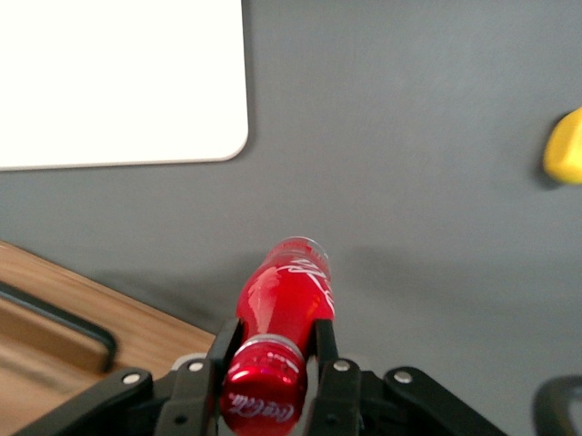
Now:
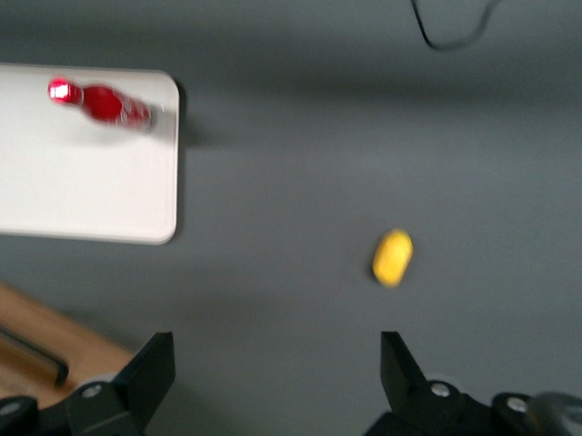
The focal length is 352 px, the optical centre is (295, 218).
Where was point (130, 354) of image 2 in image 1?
[197, 329]
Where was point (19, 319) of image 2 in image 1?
[40, 286]
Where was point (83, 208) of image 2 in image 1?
[112, 124]
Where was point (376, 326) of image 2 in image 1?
[550, 255]
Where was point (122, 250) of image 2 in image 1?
[172, 180]
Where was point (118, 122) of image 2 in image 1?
out of view
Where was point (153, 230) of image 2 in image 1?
[214, 144]
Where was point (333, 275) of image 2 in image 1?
[482, 184]
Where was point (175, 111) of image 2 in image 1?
out of view
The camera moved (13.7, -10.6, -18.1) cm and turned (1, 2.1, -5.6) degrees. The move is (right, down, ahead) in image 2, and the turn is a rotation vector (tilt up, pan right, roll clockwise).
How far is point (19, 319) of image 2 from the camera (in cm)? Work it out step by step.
Same point in image 1: (40, 286)
Lens distortion: small
Corrected for the turn = (40, 286) rotated by (-1, -2.1, 5.6) degrees = (13, 268)
Disparity in y = 268 - 319 = -51 px
Pixels from centre = 268 - 218 = 50 px
Depth = (focal length * move down - pixels from centre * move ahead) / disparity = (352 * (-10.6) - 50 * (-18.1)) / (-51) = (-3731.2 - (-905)) / (-51) = -2826.2 / (-51) = 55.4 cm
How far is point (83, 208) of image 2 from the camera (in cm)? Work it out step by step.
Same point in image 1: (112, 124)
Lens distortion: small
Corrected for the turn = (112, 124) rotated by (-1, -2.1, 5.6) degrees = (106, 111)
Disparity in y = 111 - 208 = -97 px
Pixels from centre = 111 - 218 = -107 px
Depth = (focal length * move down - pixels from centre * move ahead) / disparity = (352 * (-10.6) - (-107) * (-18.1)) / (-97) = (-3731.2 - 1936.7) / (-97) = -5667.9 / (-97) = 58.4 cm
